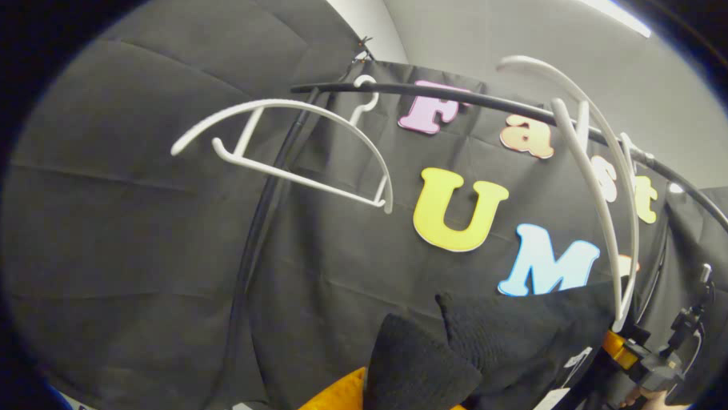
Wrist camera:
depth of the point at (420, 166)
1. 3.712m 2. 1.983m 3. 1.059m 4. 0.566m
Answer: 3.
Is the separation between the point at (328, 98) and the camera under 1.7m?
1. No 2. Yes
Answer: 2.
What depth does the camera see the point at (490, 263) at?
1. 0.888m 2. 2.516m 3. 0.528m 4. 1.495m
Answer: 1.
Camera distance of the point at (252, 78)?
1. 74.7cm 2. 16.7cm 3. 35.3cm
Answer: 1.
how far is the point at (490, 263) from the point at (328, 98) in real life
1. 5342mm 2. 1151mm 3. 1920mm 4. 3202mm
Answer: 2.
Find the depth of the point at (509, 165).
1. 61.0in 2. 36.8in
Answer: 2.
